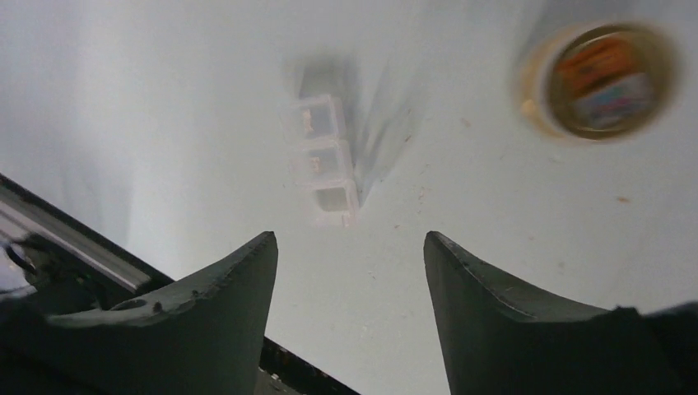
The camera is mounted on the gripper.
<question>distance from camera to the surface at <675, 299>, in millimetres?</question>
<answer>205</answer>
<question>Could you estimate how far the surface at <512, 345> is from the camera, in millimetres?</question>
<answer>69</answer>
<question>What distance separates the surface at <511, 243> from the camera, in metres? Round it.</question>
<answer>0.23</answer>
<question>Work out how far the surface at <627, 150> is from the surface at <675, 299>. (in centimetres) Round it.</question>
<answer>9</answer>
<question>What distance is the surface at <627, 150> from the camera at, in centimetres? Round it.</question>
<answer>19</answer>
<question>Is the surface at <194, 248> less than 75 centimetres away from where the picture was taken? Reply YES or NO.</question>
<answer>YES.</answer>
